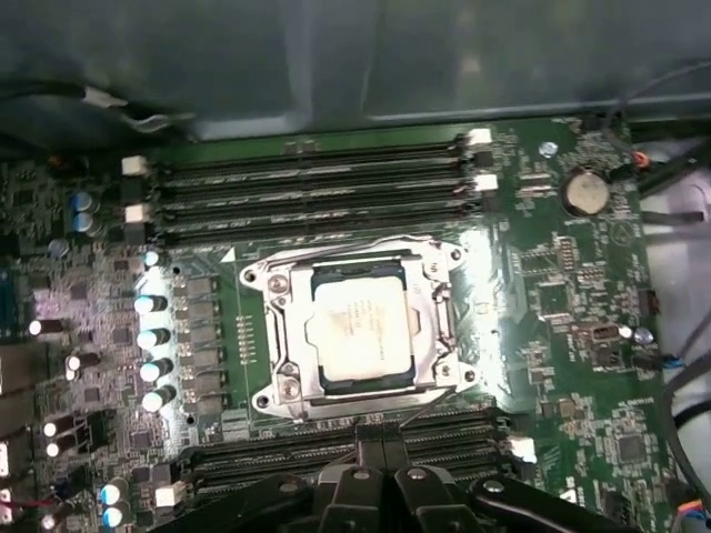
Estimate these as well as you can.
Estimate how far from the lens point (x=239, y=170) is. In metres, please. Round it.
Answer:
0.20 metres.
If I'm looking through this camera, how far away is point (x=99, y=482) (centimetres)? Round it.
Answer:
19 centimetres.
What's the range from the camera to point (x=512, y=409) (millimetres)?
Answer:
203 millimetres.
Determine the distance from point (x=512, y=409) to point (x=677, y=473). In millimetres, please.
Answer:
87 millimetres.
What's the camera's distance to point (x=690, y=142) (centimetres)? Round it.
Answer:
23 centimetres.
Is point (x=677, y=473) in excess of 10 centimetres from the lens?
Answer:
Yes.
